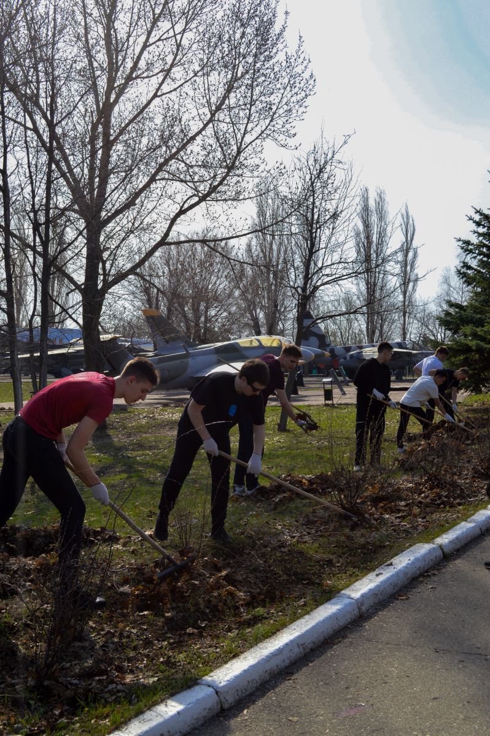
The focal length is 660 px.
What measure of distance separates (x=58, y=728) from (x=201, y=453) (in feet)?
27.1

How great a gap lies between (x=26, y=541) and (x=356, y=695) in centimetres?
308

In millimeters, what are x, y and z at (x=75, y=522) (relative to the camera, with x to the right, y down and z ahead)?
(-1044, 950, 4086)

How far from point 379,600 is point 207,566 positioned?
1.21 m

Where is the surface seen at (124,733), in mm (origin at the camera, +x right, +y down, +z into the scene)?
(-499, 1520, 2762)

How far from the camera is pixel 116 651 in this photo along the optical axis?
3.59 metres

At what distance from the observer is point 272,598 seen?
4480mm

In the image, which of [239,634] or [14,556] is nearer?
[239,634]

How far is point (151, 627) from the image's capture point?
13.0ft

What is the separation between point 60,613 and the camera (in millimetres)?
3426

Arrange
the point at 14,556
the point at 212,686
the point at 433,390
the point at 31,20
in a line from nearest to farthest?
the point at 212,686, the point at 14,556, the point at 31,20, the point at 433,390

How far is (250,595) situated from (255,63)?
40.5 ft

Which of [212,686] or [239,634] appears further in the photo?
[239,634]

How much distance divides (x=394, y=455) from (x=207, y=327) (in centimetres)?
1777

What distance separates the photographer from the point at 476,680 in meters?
3.34

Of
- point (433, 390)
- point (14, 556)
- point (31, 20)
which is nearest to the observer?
point (14, 556)

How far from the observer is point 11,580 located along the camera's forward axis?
4.31 meters

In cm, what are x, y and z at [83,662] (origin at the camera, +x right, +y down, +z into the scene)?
(-82, 150, 337)

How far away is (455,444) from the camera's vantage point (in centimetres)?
847

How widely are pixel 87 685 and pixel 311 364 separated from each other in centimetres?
4098

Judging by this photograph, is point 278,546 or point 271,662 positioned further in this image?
point 278,546

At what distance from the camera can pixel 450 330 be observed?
63.2 feet

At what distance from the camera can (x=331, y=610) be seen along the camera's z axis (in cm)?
411
